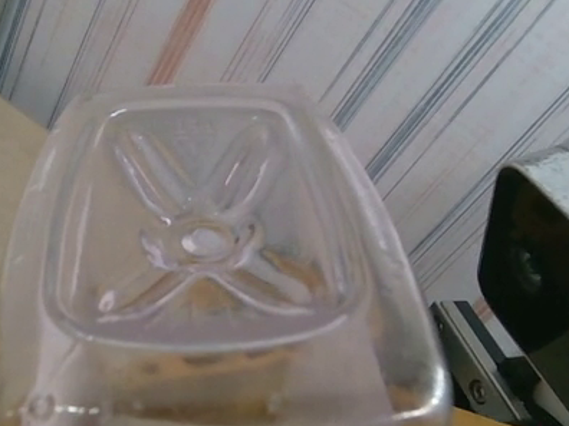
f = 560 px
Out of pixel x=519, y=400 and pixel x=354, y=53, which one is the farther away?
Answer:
pixel x=354, y=53
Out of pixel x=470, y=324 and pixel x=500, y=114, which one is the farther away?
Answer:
pixel x=500, y=114
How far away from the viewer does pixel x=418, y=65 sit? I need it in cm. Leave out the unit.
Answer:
66.2
